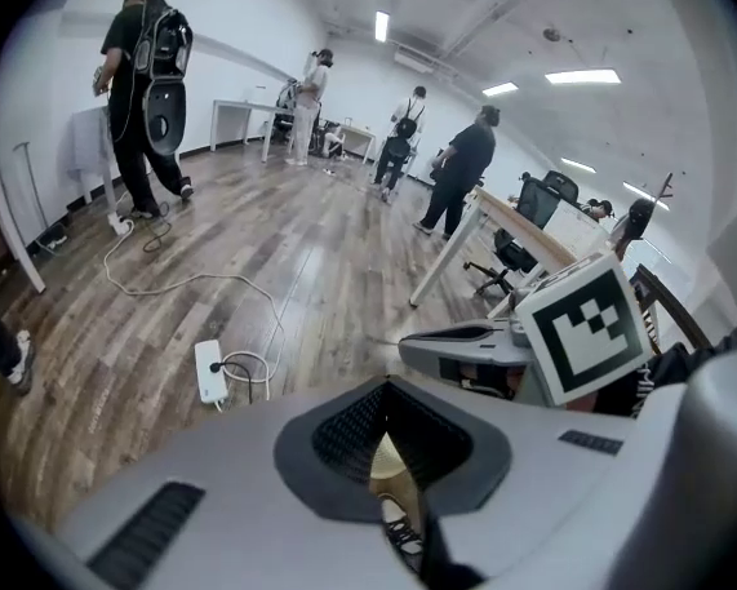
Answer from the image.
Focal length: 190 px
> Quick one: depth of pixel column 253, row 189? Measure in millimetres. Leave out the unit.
1554
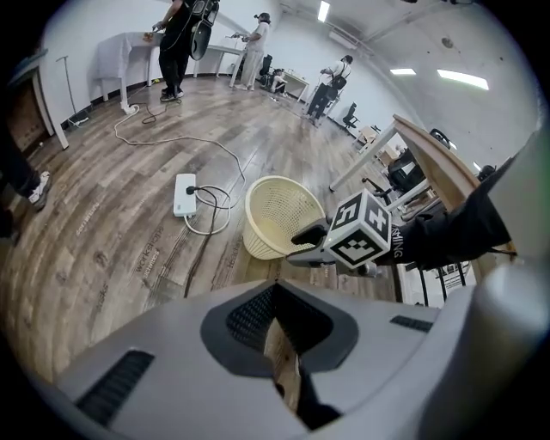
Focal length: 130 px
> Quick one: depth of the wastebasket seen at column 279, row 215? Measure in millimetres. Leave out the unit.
509
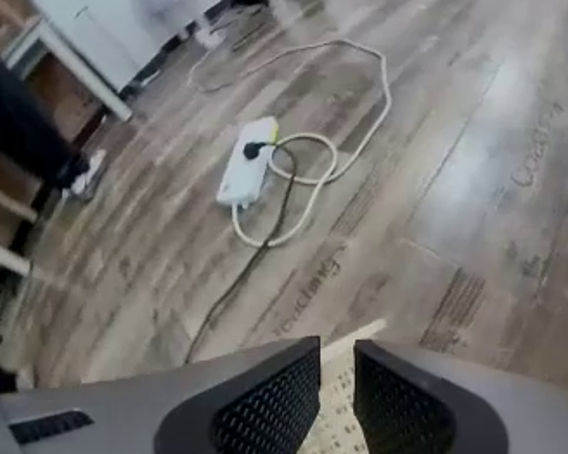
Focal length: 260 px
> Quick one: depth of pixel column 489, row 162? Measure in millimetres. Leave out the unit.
306
